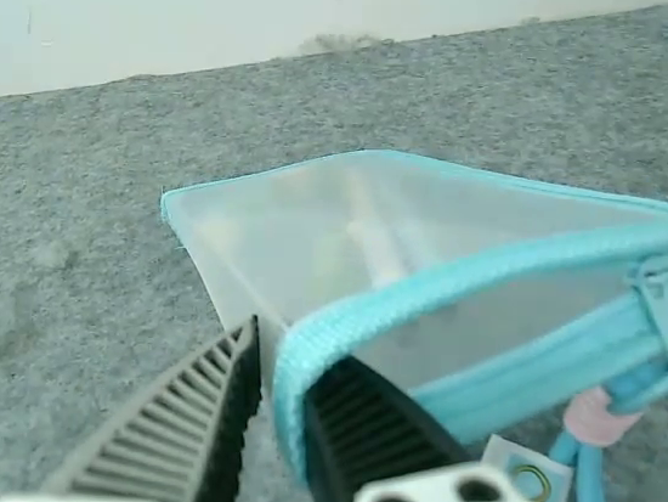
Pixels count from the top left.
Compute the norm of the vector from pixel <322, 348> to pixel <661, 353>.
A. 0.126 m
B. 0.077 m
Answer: B
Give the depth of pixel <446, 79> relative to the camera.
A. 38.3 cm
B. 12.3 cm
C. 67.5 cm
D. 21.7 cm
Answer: A
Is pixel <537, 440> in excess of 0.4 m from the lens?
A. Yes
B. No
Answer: B
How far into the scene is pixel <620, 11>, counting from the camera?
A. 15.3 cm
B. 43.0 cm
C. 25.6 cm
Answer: B
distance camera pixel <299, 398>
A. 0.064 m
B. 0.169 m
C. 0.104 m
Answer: C
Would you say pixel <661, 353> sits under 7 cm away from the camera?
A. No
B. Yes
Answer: A
